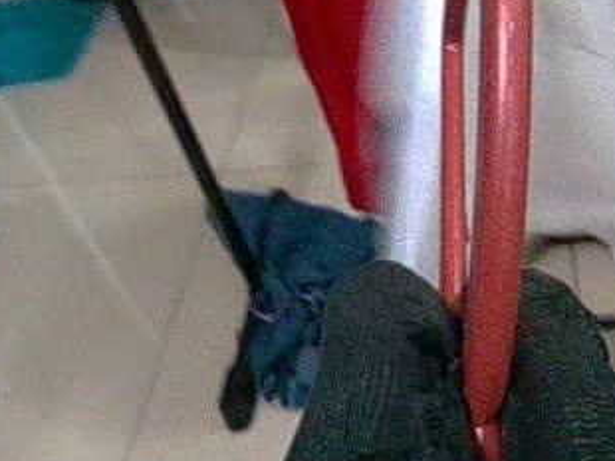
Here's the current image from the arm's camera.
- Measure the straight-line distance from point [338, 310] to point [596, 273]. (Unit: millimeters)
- about 988mm
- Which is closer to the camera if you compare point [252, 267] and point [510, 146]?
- point [510, 146]
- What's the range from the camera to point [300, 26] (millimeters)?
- about 784mm
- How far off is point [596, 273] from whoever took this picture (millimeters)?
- about 998mm
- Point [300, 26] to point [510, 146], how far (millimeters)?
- about 742mm
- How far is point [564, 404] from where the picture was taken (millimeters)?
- about 64mm
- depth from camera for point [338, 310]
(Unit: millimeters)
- about 83mm
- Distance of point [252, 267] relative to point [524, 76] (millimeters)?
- about 1000mm
